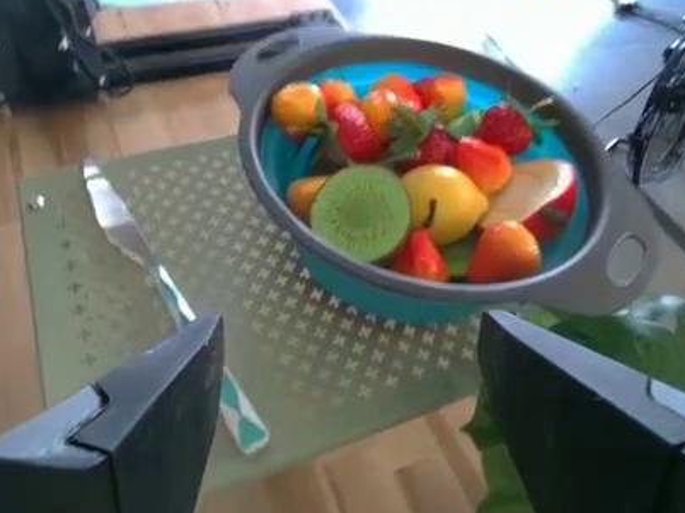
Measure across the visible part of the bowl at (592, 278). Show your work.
Physical span ≈ 19.3 cm
Opposite edges: (246, 175), (621, 175)
Apparent span = 621 − 246 = 375 px
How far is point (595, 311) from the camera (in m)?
0.23
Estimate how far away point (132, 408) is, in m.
0.07
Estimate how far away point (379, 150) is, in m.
0.30
